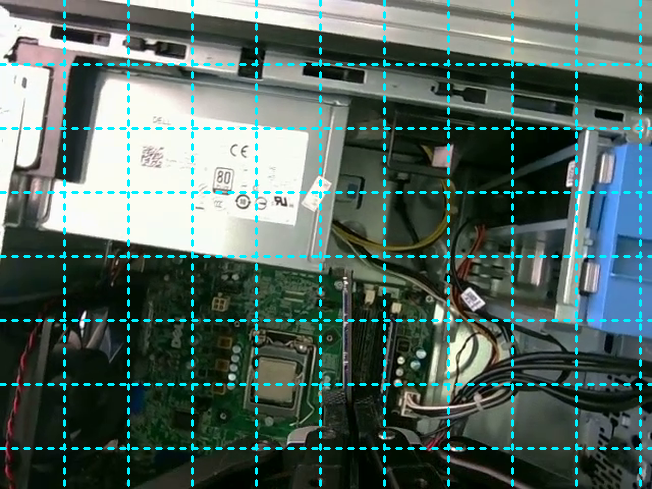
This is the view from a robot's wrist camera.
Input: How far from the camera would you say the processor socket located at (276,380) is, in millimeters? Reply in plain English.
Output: 317 mm.
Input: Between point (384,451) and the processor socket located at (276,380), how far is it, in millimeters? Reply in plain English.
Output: Approximately 229 mm.
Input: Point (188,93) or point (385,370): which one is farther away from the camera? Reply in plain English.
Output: Looks like point (385,370).
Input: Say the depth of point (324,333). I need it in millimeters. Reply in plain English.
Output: The depth is 323 mm.
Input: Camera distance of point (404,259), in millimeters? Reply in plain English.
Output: Roughly 332 mm from the viewpoint.
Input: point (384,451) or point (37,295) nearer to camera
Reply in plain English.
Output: Point (384,451).
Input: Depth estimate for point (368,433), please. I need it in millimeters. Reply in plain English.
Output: Depth: 115 mm.
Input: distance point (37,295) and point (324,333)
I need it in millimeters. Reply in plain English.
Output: ~194 mm
